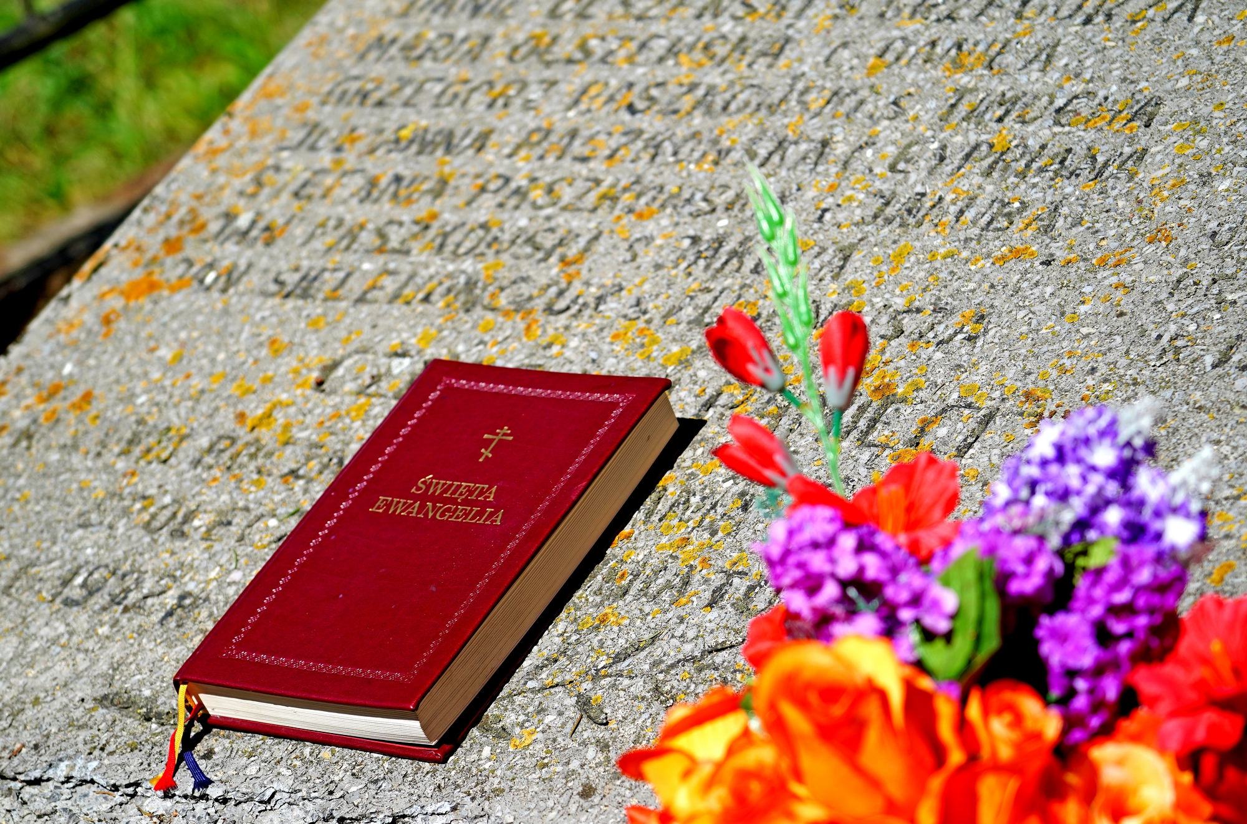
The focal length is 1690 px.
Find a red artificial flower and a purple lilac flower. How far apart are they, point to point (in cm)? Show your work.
Red artificial flower: at (898, 502), depth ≈ 56.8 cm
Purple lilac flower: at (1092, 508), depth ≈ 52.7 cm
Gap in the image plane ≈ 5.4 cm
Depth gap = 56.8 - 52.7 = 4.1 cm
Straight-line distance = √(gap in the image plane² + depth gap²) = √(5.4² + 4.1²) = 6.8 cm
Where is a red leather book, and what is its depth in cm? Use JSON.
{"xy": [429, 558], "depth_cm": 81.6}
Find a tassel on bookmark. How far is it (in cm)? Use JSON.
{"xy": [172, 747], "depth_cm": 79.6}
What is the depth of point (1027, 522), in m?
0.53
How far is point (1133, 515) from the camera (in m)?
0.52
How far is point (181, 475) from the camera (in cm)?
100.2
